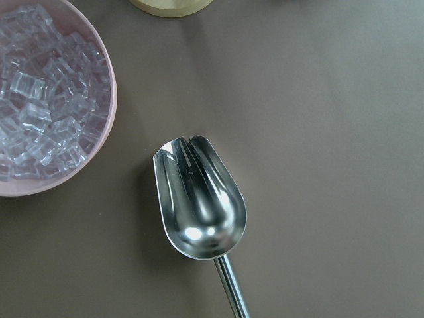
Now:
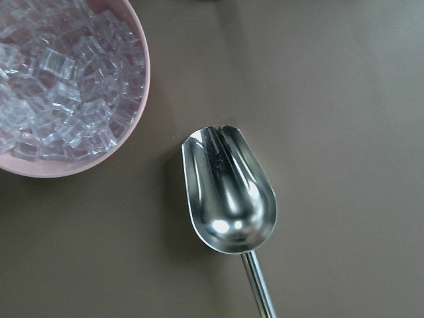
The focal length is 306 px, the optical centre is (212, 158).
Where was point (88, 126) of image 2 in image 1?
[59, 143]
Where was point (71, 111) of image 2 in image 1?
[42, 130]
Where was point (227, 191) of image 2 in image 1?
[199, 199]
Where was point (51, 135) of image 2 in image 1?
[23, 154]
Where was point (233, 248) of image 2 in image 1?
[206, 254]
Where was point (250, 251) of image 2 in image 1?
[223, 255]
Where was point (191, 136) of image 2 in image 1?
[162, 148]
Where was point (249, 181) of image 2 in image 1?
[219, 188]
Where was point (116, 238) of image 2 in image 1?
[94, 250]
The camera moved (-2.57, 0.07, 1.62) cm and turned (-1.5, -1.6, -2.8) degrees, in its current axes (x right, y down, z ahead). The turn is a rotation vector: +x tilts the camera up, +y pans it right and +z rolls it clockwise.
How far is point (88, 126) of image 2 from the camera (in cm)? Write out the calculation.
In image 1: (59, 143)
Lens distortion: small
Corrected for the turn = (59, 143) rotated by (1.5, 1.6, 2.8) degrees = (70, 128)
Parallax in x = 70 - 88 = -18 px
Pixels from centre = 70 - 212 = -142 px
Depth = (focal length · move right - pixels from centre · move ahead) / parallax = (306 · (-2.57) - (-142) · 1.62) / (-18) = (-786.42 - (-230.04)) / (-18) = -556.38 / (-18) = 30.9 cm
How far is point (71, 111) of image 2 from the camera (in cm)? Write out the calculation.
In image 1: (42, 130)
Lens distortion: small
Corrected for the turn = (42, 130) rotated by (1.5, 1.6, 2.8) degrees = (54, 114)
Parallax in x = 54 - 71 = -17 px
Pixels from centre = 54 - 212 = -158 px
Depth = (focal length · move right - pixels from centre · move ahead) / parallax = (306 · (-2.57) - (-158) · 1.62) / (-17) = (-786.42 - (-255.96)) / (-17) = -530.46 / (-17) = 31.2 cm
